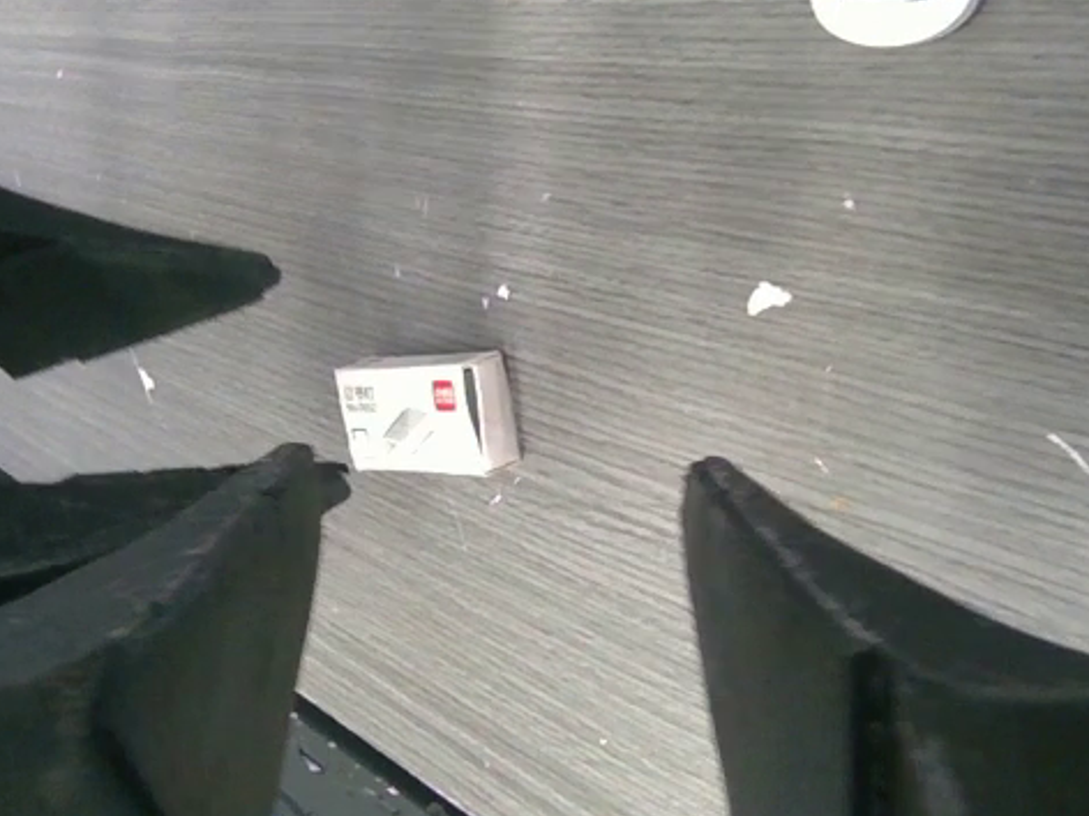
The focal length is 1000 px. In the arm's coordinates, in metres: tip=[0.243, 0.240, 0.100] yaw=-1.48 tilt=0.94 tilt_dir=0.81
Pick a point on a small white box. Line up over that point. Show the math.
Small white box: at (425, 402)
Going straight down, the gripper lands at: (781, 371)
Error right in the image ≈ -0.094 m
Error up in the image ≈ -0.020 m
Image right, in the arm's axes = (cos(yaw), sin(yaw)) = (cos(-1.48), sin(-1.48)) = (0.091, -0.996)
Image up, in the arm's axes = (-sin(yaw), cos(yaw)) = (0.996, 0.091)
Move = error right * image right + error up * image up = -0.094 * (0.091, -0.996) + (-0.020) * (0.996, 0.091) = (-0.028, 0.092) m
New position = tip + move = (0.243, 0.240) + (-0.028, 0.092) = (0.215, 0.332) m
Distance to move = sqrt((-0.028)^2 + 0.092^2) = 0.096 m
Lined up before moving (within 0.02 m)? 0.096 >= 0.02, so no
